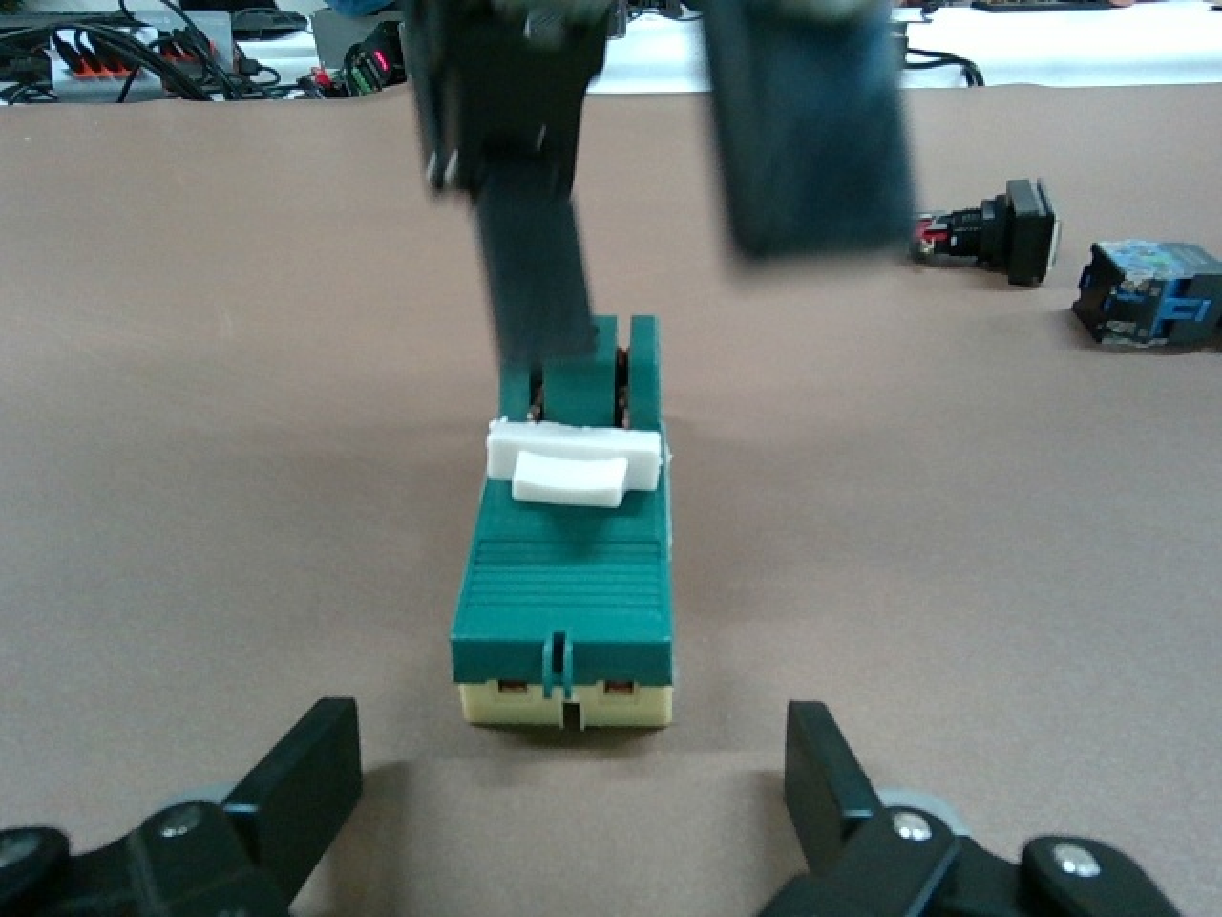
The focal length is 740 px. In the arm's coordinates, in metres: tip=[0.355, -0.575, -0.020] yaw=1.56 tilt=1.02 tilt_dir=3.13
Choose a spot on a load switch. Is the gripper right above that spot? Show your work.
Load switch: pixel (566, 583)
Where the gripper would land: (570, 746)
Error right in the image ≈ 0.001 m
Error up in the image ≈ 0.012 m
Image right, in the arm's axes = (cos(yaw), sin(yaw)) = (cos(1.56), sin(1.56)) = (0.011, 1.000)
Image up, in the arm's axes = (-sin(yaw), cos(yaw)) = (-1.000, 0.011)
Move = error right × image right + error up × image up = 0.001 × (0.011, 1.000) + 0.012 × (-1.000, 0.011) = (-0.012, 0.001) m
Target = tip + move = (0.355, -0.575) + (-0.012, 0.001) = (0.343, -0.574) m
Length of the move = √((-0.012)² + 0.001²) = 0.012 m
Lined up (within 0.02 m)? 0.012 < 0.02, so yes
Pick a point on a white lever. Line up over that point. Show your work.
White lever: pixel (575, 465)
Where the gripper would land: (570, 746)
Error right in the image ≈ 0.003 m
Error up in the image ≈ 0.037 m
Image right, in the arm's axes = (cos(yaw), sin(yaw)) = (cos(1.56), sin(1.56)) = (0.011, 1.000)
Image up, in the arm's axes = (-sin(yaw), cos(yaw)) = (-1.000, 0.011)
Move = error right × image right + error up × image up = 0.003 × (0.011, 1.000) + 0.037 × (-1.000, 0.011) = (-0.037, 0.003) m
Target = tip + move = (0.355, -0.575) + (-0.037, 0.003) = (0.318, -0.572) m
Length of the move = √((-0.037)² + 0.003²) = 0.037 m
Lined up to begin with (within 0.02 m)? 0.037 ≥ 0.02, so no
